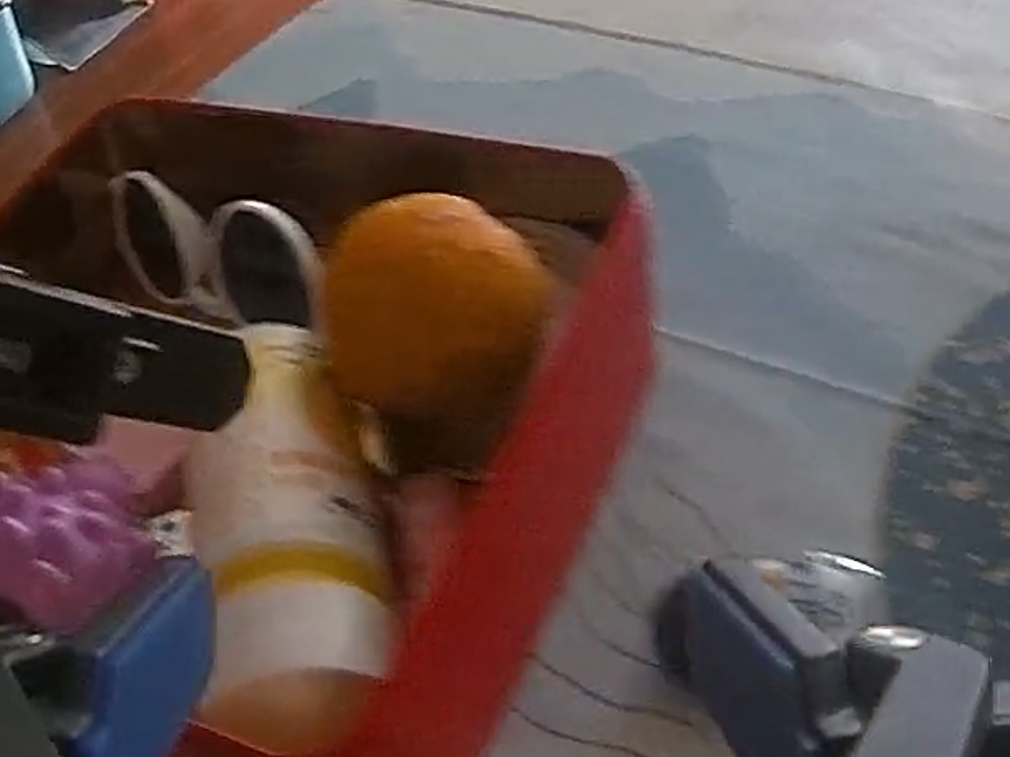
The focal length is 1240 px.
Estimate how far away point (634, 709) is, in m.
0.27
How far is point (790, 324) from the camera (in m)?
0.35
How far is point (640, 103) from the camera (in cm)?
44.5
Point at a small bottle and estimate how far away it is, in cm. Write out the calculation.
Location: (284, 513)
Opposite edges: (195, 545), (383, 534)
Size in the image = √((383 − 195)² + (545 − 534)²) = 188 px
Real size ≈ 4.1 cm
Depth = focal length × real size / size in the image = 1240 × 4.1 / 188 = 27.0 cm
